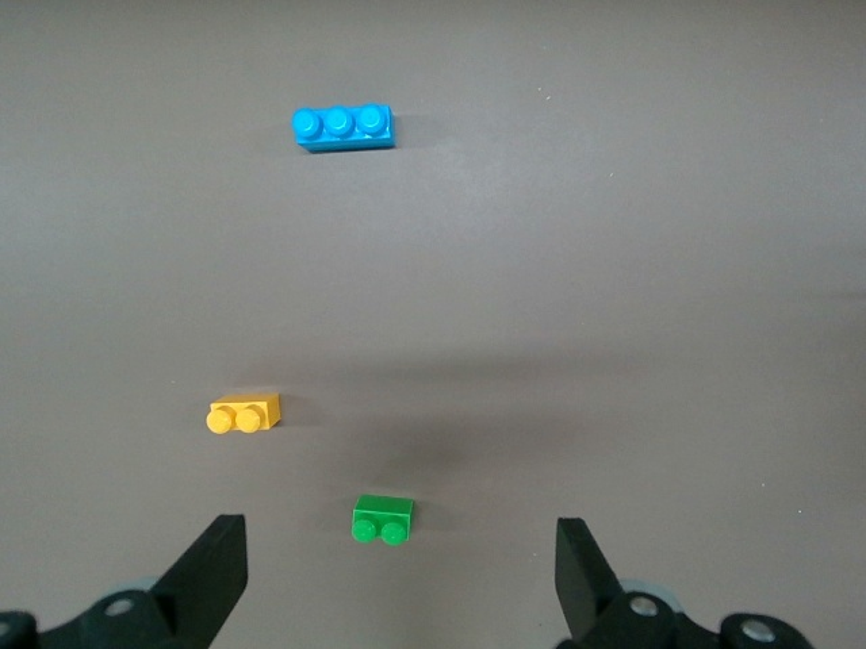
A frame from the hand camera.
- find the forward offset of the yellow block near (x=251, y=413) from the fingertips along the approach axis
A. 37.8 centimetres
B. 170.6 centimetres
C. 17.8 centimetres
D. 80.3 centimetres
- A.
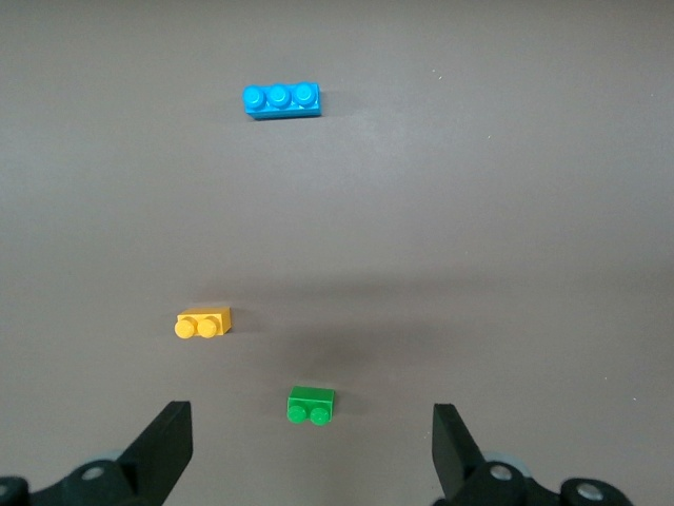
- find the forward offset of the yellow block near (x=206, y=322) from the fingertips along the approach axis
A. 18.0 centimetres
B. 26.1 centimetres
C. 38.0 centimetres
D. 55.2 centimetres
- C.
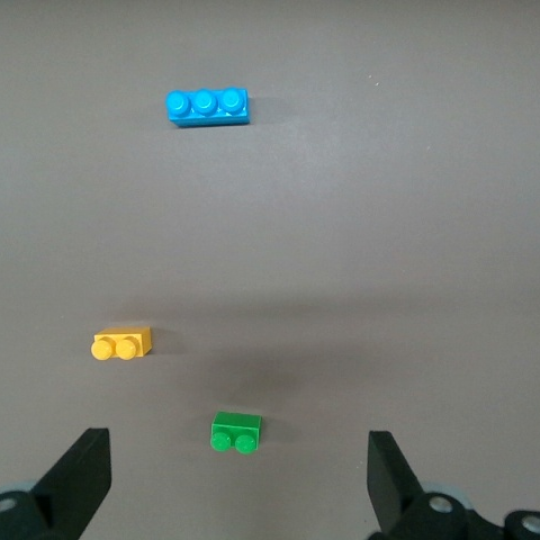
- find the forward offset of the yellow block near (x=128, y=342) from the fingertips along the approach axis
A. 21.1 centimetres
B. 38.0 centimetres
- B.
